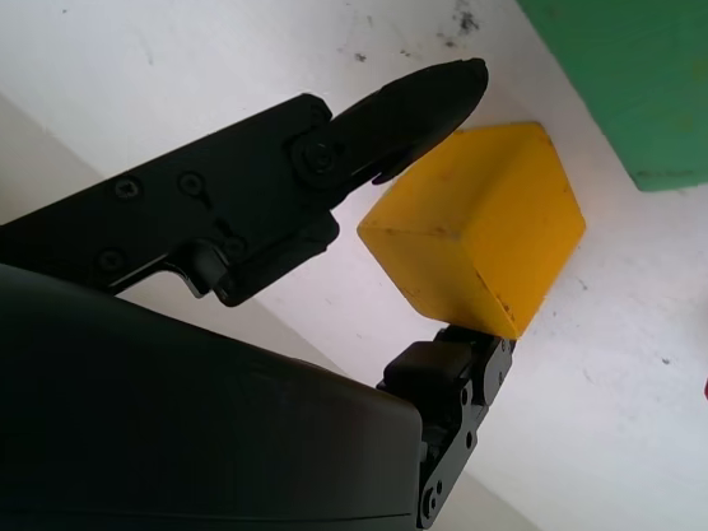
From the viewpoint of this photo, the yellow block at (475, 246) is 13.9 cm away.
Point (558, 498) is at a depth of 49.3 cm.
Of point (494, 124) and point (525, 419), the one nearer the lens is point (494, 124).
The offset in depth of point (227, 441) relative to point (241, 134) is -2.2 cm.
